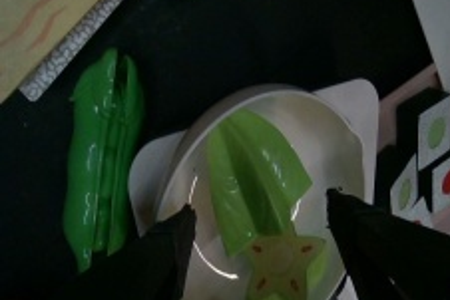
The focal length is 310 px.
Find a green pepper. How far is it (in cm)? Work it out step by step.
Position in the image: (100, 150)
Edges: (69, 158), (130, 163)
Size in the image = sqrt((130 - 69)^2 + (163 - 158)^2) = 61 px
Physical size: about 2.8 cm
Distance from the camera = focal length * physical size / size in the image = 310 * 2.8 / 61 = 14.2 cm
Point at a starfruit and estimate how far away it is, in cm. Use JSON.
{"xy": [257, 205], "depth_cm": 13.9}
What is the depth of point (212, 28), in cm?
17.5
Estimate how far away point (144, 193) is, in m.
0.157
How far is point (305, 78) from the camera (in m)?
0.205
